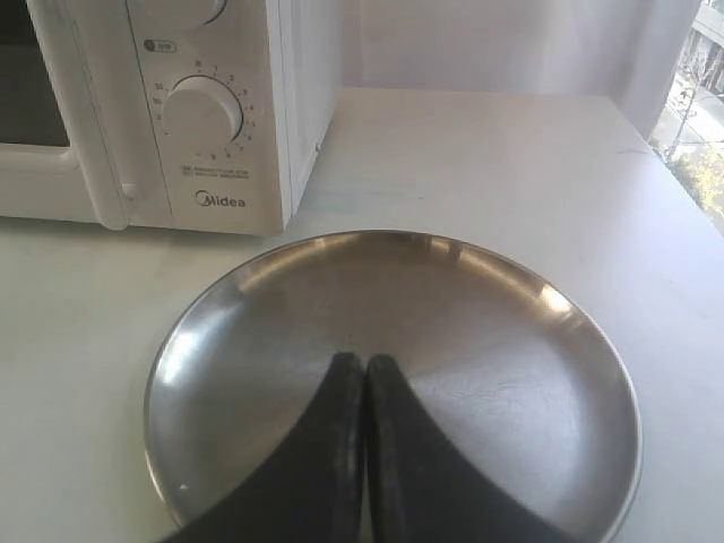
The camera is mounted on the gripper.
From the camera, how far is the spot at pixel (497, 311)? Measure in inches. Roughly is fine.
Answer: Somewhere near 14 in.
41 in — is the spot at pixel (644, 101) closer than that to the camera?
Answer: yes
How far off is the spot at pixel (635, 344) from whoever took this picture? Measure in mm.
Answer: Roughly 343 mm.
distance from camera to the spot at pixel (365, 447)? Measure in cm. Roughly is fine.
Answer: The spot at pixel (365, 447) sits about 10 cm away.
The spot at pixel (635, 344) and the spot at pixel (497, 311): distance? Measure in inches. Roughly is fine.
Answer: The distance is about 3 in.
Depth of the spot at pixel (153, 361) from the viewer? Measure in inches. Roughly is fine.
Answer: It's 13 in away.
